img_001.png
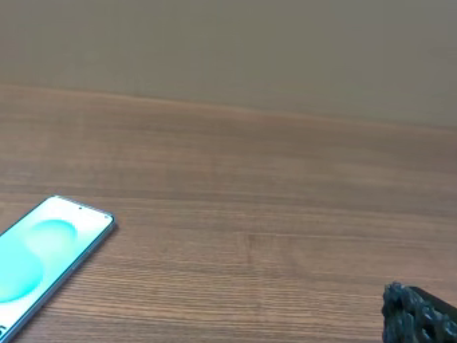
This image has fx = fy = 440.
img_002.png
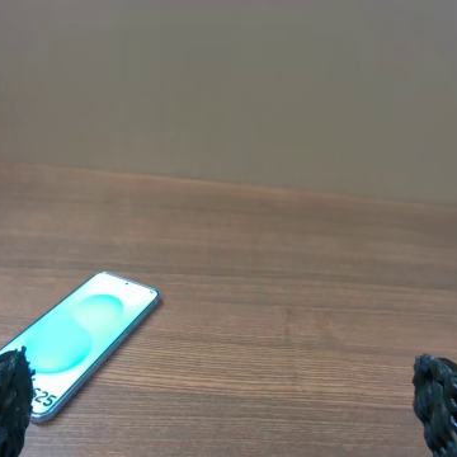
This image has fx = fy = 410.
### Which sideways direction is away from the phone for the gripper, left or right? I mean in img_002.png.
Right

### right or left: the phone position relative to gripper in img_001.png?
Left

